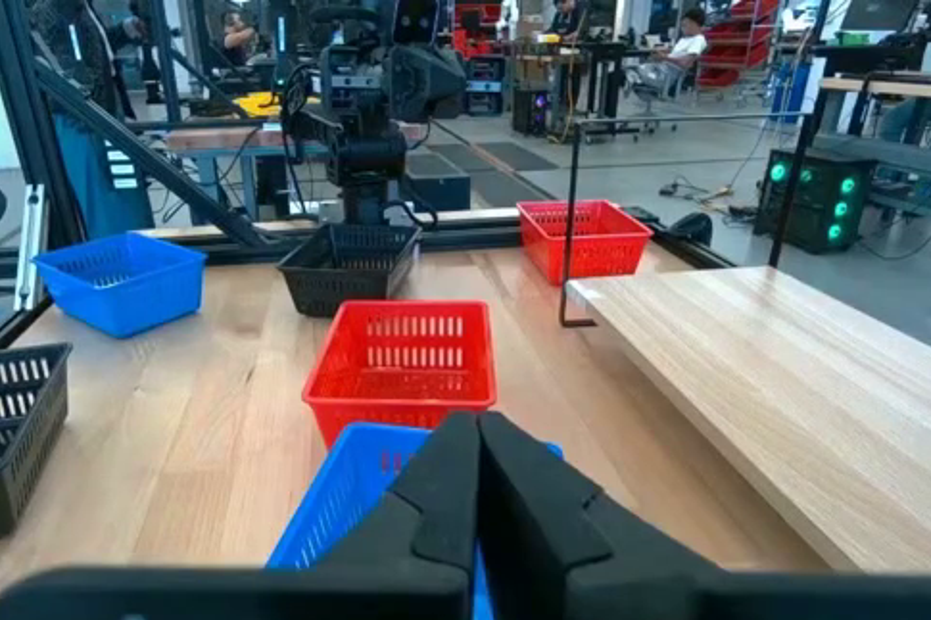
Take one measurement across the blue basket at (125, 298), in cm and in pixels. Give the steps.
Actual span ≈ 14.1 cm
Edge pixels: (56, 301), (202, 267)
Apparent span = √((202 - 56)² + (301 - 267)²) = 150 px
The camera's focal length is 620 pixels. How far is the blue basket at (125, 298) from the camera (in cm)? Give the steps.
Depth = focal length · actual span / apparent span = 620 · 14.1 / 150 = 58.3 cm
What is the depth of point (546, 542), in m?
0.065
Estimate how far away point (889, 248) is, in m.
3.021
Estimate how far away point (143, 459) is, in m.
0.391
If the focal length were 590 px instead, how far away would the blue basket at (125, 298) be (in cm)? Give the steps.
Depth = focal length · actual span / apparent span = 590 · 14.1 / 150 = 55.5 cm
